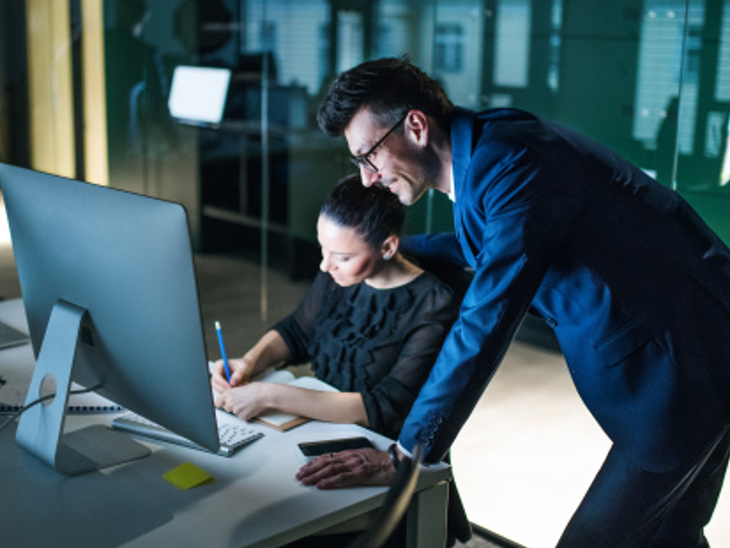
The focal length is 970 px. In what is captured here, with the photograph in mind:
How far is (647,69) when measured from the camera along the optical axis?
10.7 ft

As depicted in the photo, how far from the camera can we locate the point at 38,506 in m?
1.65

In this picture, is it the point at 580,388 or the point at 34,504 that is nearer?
the point at 34,504

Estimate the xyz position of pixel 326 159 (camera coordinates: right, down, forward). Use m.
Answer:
(-0.22, -0.65, 5.48)

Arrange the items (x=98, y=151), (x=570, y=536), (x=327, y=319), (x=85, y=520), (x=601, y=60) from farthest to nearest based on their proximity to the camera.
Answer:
(x=98, y=151), (x=601, y=60), (x=327, y=319), (x=570, y=536), (x=85, y=520)

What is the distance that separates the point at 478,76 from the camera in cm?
407

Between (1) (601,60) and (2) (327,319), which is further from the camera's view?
(1) (601,60)

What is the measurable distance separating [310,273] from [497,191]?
13.4 feet

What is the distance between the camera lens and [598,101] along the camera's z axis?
3504 mm

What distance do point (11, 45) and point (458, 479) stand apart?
3386 mm

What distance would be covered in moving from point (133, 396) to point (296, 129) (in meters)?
3.99

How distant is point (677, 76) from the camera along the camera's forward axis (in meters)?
3.12

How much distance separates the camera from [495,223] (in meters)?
1.74

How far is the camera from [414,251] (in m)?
2.43

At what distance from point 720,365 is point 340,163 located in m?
3.65

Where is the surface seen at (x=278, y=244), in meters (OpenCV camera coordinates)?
(-0.52, -0.18, 5.84)

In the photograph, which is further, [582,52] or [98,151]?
[98,151]

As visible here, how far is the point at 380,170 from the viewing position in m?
1.92

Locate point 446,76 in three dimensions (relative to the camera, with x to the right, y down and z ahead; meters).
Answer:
(0.35, -0.86, 4.23)

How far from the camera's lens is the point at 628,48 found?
3356mm

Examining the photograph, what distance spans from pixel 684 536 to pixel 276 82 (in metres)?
4.08

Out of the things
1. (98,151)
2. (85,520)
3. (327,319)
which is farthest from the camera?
(98,151)

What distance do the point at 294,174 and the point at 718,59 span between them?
126 inches
